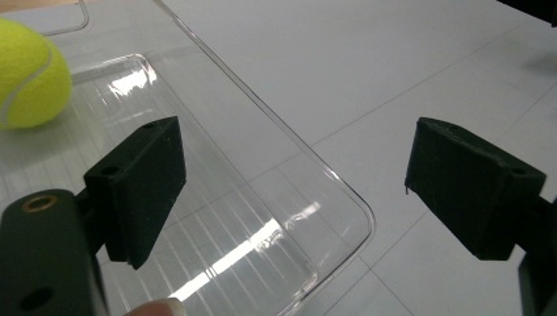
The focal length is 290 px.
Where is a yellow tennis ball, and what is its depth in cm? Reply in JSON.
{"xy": [26, 75], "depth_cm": 16.5}
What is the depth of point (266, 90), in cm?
25.9
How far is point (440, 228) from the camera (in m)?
0.194
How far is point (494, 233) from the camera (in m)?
0.072
